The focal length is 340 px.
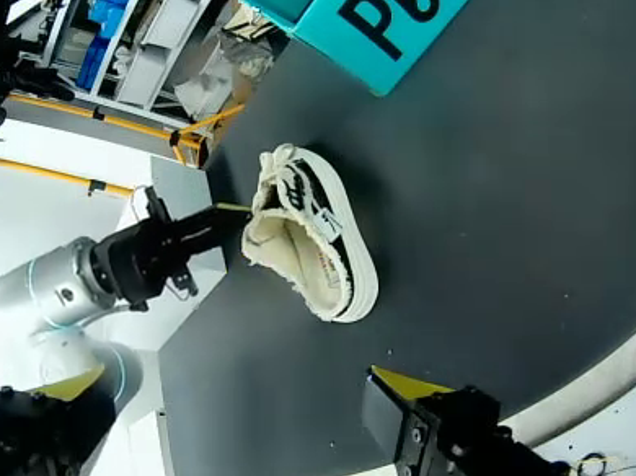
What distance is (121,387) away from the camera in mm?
351

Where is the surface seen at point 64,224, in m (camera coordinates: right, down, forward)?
(-1.436, -0.099, 1.577)

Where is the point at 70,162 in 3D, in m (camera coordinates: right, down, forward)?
(-1.551, -0.522, 1.749)

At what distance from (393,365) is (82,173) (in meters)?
2.21

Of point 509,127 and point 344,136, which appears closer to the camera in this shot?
point 509,127

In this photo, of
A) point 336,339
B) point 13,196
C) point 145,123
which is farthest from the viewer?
point 145,123

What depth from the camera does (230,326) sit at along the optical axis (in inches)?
21.92

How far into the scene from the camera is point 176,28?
70.23 inches

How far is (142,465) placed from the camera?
3.466 ft

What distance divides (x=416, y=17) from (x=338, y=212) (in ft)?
0.84

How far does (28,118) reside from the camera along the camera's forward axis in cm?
158.8

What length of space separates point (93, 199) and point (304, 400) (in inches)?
78.83

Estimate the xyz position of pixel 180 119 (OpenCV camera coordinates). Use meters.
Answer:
(-1.047, -0.954, 2.441)

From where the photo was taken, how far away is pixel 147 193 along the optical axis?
354 millimetres

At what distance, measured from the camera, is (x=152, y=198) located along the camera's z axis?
353 mm

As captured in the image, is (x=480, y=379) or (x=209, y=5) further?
(x=209, y=5)

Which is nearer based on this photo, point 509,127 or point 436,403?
point 436,403

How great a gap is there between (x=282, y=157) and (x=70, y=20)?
98.58 inches

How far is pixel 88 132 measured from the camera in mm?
1902

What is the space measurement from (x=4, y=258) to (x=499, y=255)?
1.98 m

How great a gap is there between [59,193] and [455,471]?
2.27 m

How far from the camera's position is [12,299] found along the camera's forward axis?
28.8 centimetres

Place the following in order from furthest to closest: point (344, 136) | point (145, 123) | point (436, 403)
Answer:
point (145, 123)
point (344, 136)
point (436, 403)
